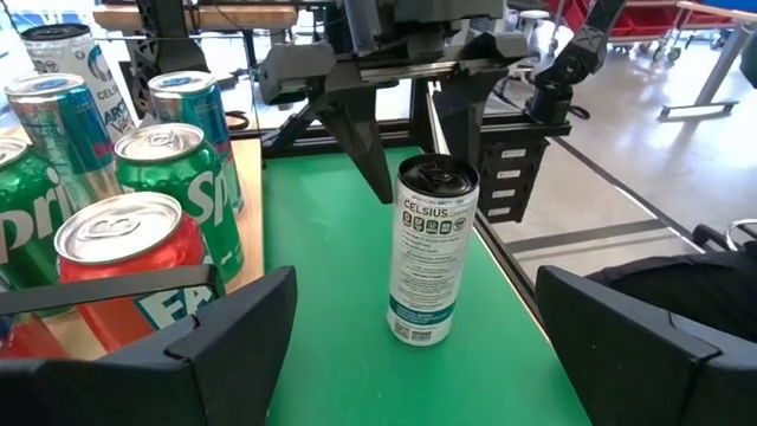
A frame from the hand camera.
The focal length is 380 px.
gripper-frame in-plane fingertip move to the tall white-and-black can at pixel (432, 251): 2.5 cm right / 6.0 cm down
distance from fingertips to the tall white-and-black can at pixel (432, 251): 16.3 cm
